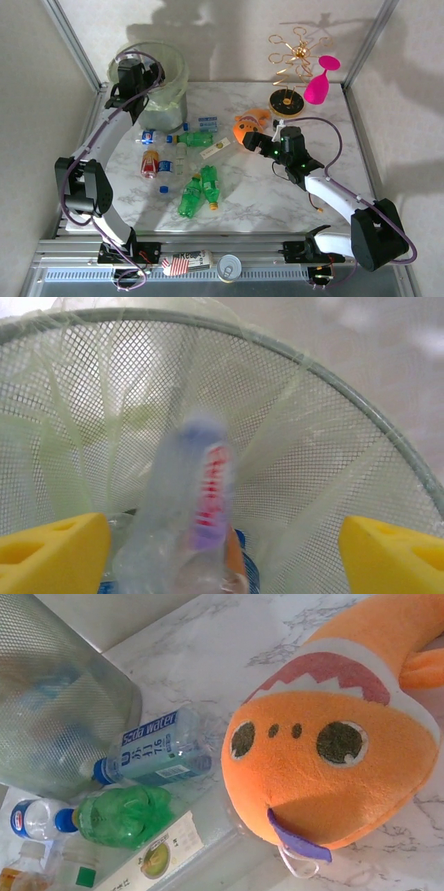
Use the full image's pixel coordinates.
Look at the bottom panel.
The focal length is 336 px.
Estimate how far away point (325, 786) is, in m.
0.162
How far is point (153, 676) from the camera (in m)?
0.475
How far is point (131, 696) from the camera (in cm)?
45.2
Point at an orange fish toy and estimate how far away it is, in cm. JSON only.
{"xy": [325, 743], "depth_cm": 16.4}
